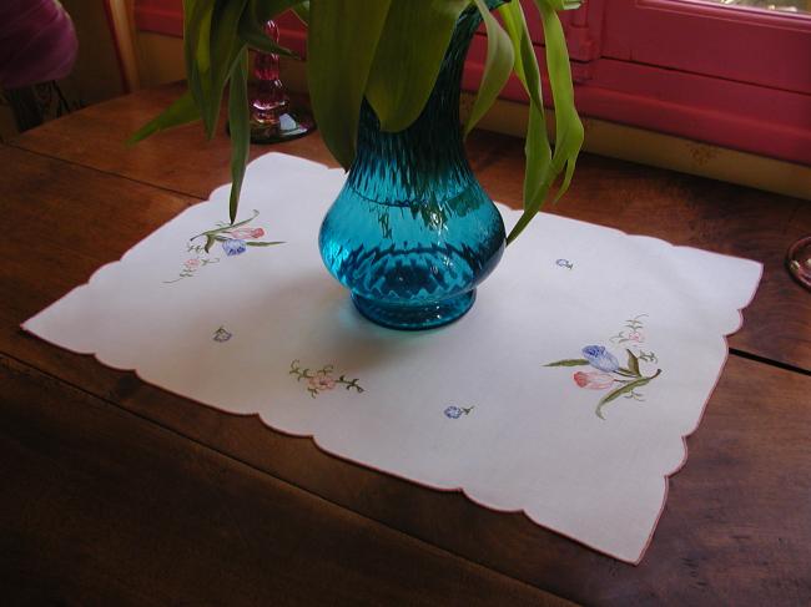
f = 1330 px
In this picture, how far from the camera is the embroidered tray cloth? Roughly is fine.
834mm
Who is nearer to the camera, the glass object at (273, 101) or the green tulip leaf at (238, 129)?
the green tulip leaf
